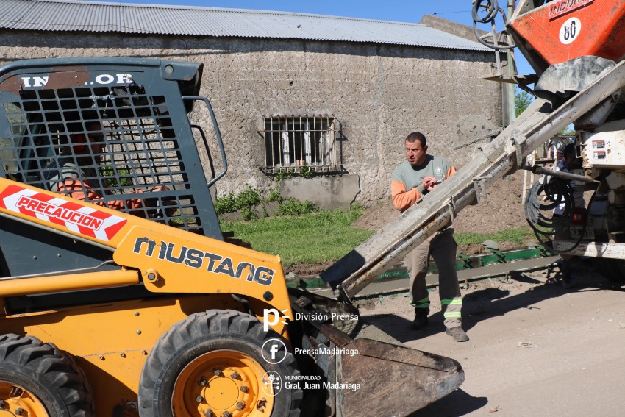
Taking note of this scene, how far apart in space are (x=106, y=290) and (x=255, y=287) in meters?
0.92

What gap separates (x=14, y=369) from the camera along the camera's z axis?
2916 millimetres

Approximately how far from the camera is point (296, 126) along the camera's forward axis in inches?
514

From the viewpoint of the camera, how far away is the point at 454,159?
48.4ft

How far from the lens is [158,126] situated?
3.45m

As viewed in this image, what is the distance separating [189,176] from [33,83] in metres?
1.04

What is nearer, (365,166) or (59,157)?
(59,157)

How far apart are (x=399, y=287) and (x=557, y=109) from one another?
2668 mm

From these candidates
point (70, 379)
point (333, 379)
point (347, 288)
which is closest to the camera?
point (70, 379)

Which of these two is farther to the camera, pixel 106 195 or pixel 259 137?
pixel 259 137

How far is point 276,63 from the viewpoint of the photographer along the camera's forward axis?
12.7m

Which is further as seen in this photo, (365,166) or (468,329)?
(365,166)

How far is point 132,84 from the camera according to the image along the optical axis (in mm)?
3357

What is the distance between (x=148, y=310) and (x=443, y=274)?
3100 mm

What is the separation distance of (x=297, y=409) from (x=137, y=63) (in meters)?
2.32

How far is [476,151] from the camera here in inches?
207

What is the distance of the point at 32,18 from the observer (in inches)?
457

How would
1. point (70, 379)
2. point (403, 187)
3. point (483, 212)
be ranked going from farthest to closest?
point (483, 212), point (403, 187), point (70, 379)

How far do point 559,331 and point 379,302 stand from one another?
1942 mm

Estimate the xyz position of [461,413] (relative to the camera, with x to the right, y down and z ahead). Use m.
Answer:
(1.03, 1.42, 3.79)

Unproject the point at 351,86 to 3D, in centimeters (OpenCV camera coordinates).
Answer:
(97, -300, 1340)

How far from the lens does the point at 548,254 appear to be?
775 centimetres

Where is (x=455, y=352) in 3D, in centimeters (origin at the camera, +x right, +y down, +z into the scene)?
(128, 129, 489)
